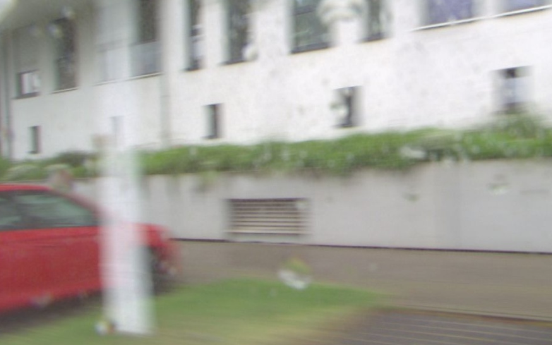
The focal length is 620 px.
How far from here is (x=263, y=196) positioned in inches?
477

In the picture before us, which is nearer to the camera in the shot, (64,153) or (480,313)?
(480,313)

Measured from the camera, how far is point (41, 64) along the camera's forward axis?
2200 cm

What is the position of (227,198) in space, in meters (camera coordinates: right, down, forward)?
(-0.95, 0.51, 12.67)

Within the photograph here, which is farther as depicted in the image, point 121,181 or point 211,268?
point 211,268

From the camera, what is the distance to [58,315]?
7.29 m

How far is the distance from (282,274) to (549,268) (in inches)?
143

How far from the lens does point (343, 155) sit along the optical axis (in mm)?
11049

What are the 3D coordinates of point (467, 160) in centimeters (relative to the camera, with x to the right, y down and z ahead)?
(303, -19, 953)

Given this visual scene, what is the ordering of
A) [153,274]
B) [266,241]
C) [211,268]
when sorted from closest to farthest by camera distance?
1. [153,274]
2. [211,268]
3. [266,241]

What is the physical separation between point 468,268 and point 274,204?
4.89m

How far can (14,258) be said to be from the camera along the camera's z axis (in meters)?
6.55

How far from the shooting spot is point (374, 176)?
10.5 metres

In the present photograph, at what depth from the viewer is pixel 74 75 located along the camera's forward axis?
70.4 ft

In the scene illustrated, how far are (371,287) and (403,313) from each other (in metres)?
1.34

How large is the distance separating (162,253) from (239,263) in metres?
2.08

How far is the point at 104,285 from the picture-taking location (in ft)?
24.3

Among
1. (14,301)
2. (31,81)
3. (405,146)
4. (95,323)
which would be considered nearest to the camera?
(95,323)

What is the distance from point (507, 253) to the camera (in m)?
9.14

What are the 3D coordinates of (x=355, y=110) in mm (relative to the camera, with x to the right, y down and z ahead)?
(1890, -1396, 14587)

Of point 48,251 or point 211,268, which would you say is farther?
point 211,268

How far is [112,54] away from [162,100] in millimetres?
13215

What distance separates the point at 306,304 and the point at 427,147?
14.9 ft
